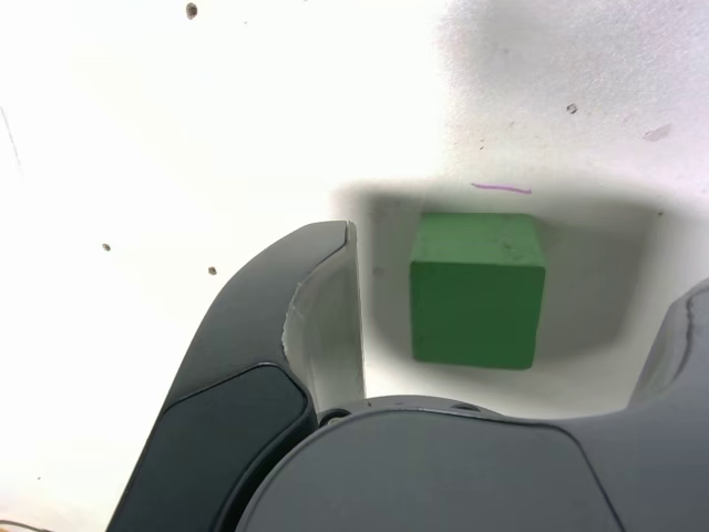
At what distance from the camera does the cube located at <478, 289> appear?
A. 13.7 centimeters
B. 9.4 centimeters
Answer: A
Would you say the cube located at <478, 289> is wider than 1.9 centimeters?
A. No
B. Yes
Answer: B
